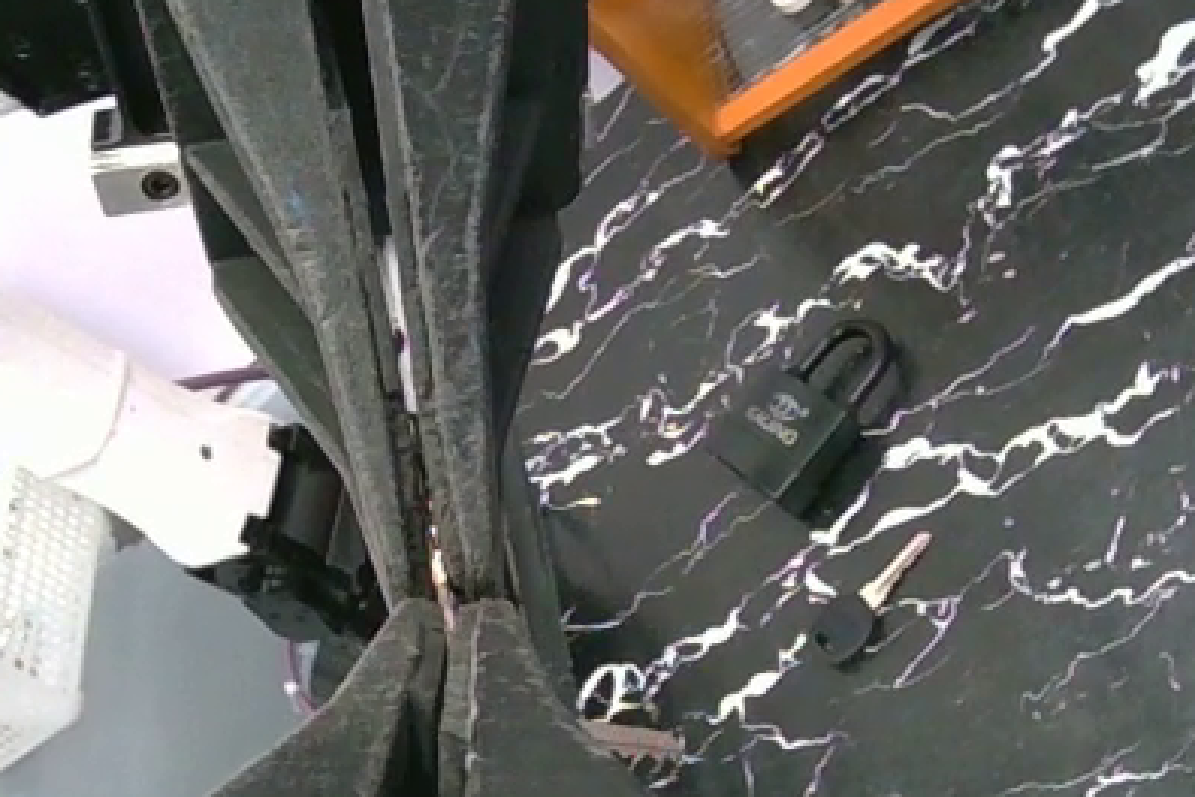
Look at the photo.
1. is the small padlock less than 9 cm across
Write 1 for yes and 0 for no.
1
2. To get to the small metal key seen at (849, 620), what vertical direction in the photo does the small padlock need to move in?
Down
3. Does the small padlock have to move left or right to be centred horizontally in the picture?
Left
